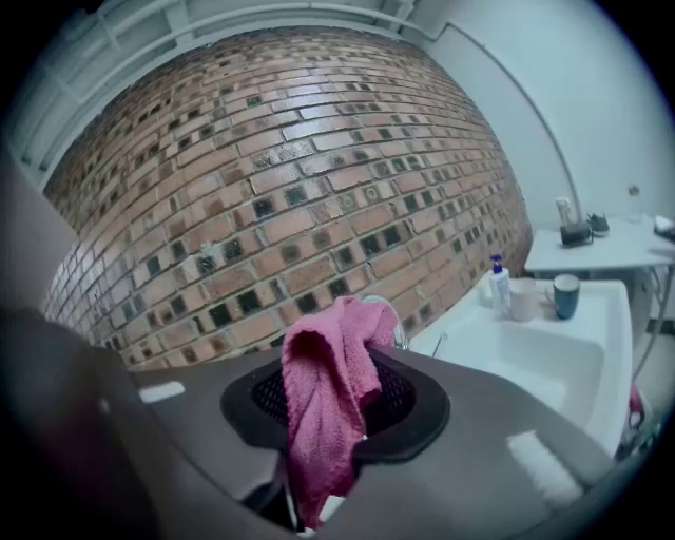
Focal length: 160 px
further back: pixel (382, 271) or the faucet at (400, 338) ... pixel (382, 271)
farther item, pixel (405, 273) vs pixel (485, 273) ... pixel (485, 273)
lens-to-pixel (452, 258) distance ... 45 centimetres
range offset pixel (470, 269) behind pixel (244, 200) ... 16 centimetres
pixel (235, 247) z-depth ... 31 centimetres
true distance pixel (382, 271) to the faucet at (400, 338) ... 16 centimetres
